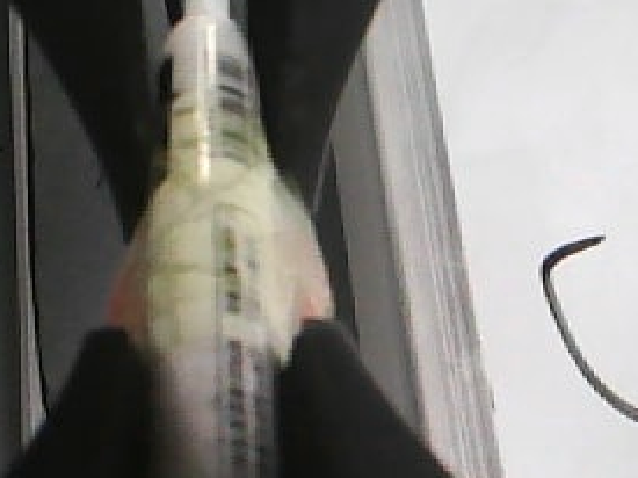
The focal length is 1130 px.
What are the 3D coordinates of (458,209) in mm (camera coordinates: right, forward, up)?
(39, 322, 8)

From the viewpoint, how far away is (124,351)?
10.8 centimetres

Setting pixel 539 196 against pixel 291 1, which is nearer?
pixel 291 1

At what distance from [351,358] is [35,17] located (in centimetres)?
5.0

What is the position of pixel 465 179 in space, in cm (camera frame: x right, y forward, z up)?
(4.1, 32.2, 1.7)

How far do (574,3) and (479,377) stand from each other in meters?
0.104

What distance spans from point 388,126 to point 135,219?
192 millimetres

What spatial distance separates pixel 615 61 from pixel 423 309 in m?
0.084

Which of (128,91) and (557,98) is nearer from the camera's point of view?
(128,91)

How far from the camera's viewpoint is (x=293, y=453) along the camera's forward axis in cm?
9.8

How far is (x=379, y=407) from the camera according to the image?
9.8cm

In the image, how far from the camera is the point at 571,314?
30.4cm

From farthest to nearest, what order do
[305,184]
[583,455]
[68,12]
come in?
[583,455], [305,184], [68,12]

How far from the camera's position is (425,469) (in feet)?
0.294

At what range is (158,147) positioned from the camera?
0.140 metres

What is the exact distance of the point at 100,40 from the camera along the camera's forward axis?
0.125 meters

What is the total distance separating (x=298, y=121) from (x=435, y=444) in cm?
18.4

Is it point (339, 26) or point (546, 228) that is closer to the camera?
point (339, 26)

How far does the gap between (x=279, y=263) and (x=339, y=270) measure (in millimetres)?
283

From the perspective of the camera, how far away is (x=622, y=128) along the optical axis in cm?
30.4

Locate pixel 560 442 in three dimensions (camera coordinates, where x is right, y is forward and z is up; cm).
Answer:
(6.0, 30.1, -5.0)

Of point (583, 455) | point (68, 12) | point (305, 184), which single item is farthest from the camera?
point (583, 455)

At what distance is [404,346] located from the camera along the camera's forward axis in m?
0.323
